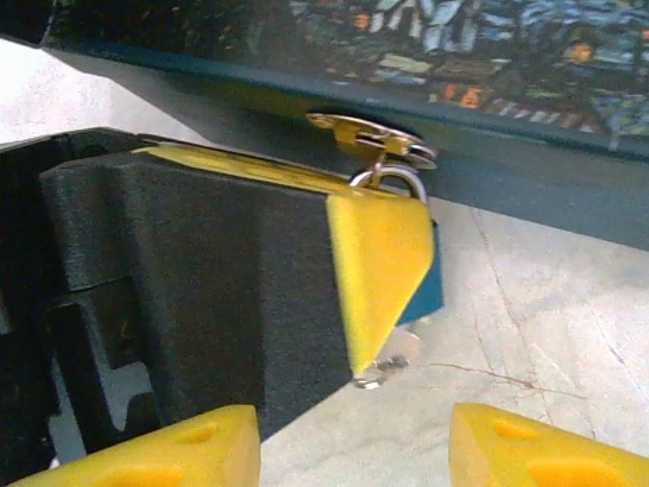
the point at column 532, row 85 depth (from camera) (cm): 8
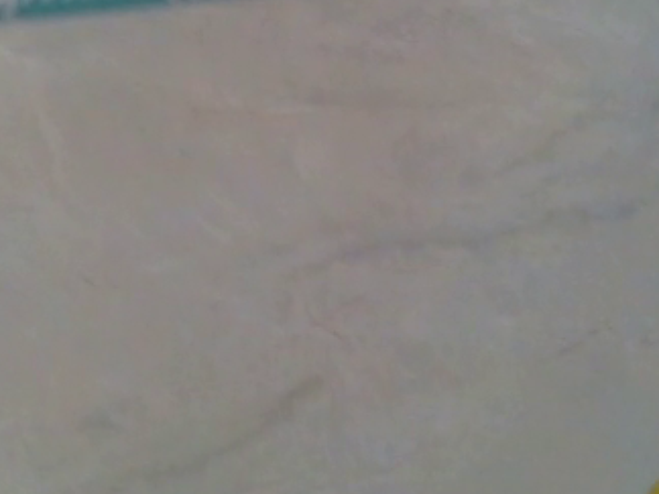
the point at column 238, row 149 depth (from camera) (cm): 35
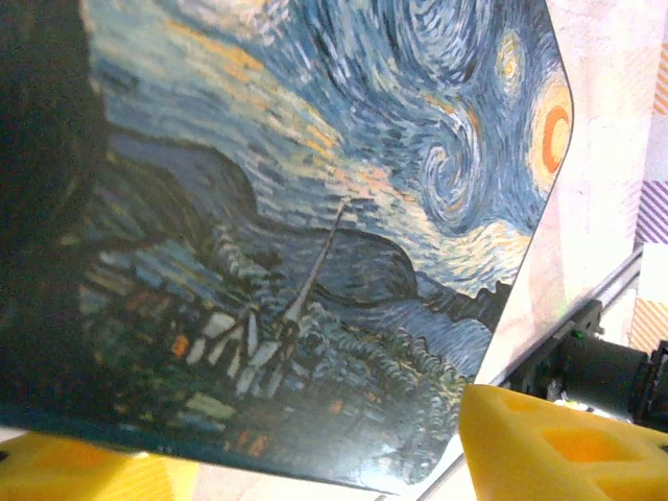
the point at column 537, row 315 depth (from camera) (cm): 35
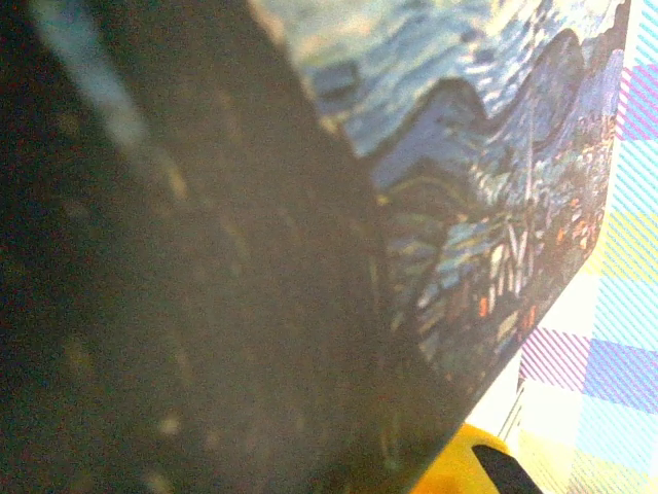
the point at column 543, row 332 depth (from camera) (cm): 59
